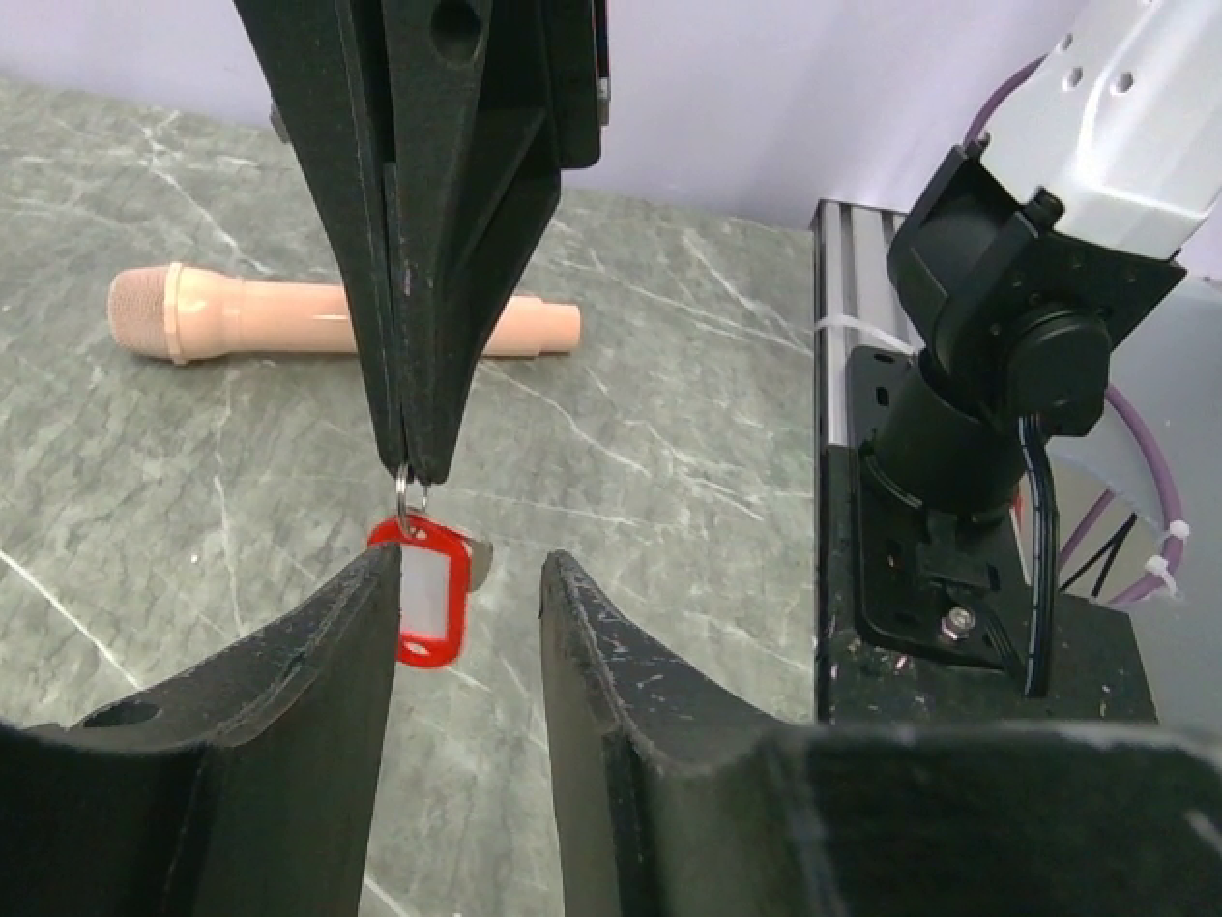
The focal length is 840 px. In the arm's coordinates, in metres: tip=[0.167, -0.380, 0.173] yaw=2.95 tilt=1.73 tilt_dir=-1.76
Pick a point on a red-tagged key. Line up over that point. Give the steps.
Red-tagged key: at (426, 552)
Where the gripper would land: (450, 907)
Error right in the image ≈ -0.009 m
Error up in the image ≈ 0.021 m
Image right, in the arm's axes = (cos(yaw), sin(yaw)) = (cos(2.95), sin(2.95)) = (-0.982, 0.190)
Image up, in the arm's axes = (-sin(yaw), cos(yaw)) = (-0.190, -0.982)
Move = error right × image right + error up × image up = -0.009 × (-0.982, 0.190) + 0.021 × (-0.190, -0.982) = (0.005, -0.022) m
Target = tip + move = (0.167, -0.380) + (0.005, -0.022) = (0.172, -0.402) m
Length of the move = √(0.005² + (-0.022)²) = 0.023 m
Already lined up (within 0.02 m)? 0.023 ≥ 0.02, so no
